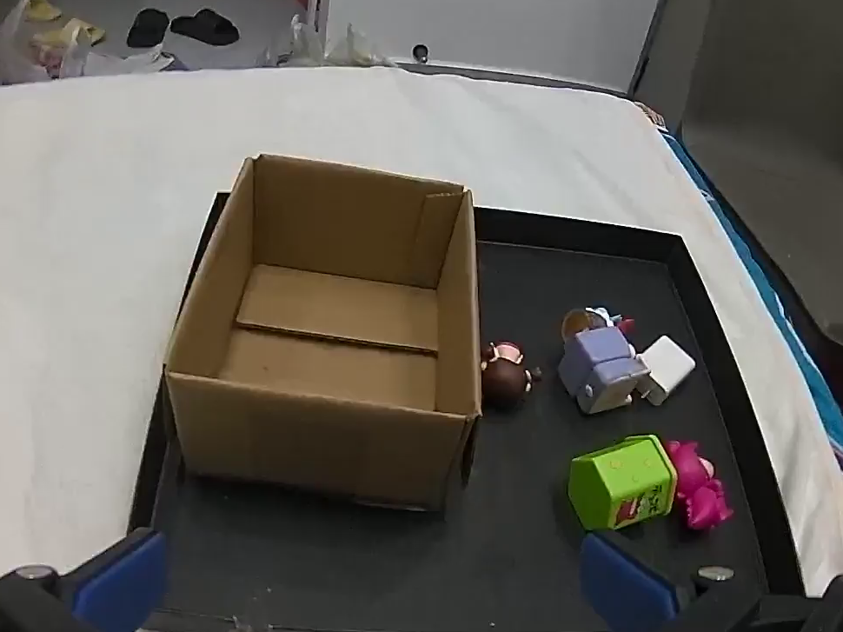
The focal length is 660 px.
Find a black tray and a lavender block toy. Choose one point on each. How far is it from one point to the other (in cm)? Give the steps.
Black tray: at (261, 562), depth ≈ 36.1 cm
Lavender block toy: at (599, 367), depth ≈ 42.8 cm
Offset across the image ≈ 24.6 cm
Depth offset = 42.8 - 36.1 = 6.7 cm
Total distance = √(offset across the image² + depth offset²) = √(24.6² + 6.7²) = 25.5 cm
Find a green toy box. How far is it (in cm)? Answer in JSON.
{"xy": [623, 484], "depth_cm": 36.2}
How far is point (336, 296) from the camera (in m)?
0.48
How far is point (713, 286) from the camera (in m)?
0.56
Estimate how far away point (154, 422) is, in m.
0.39
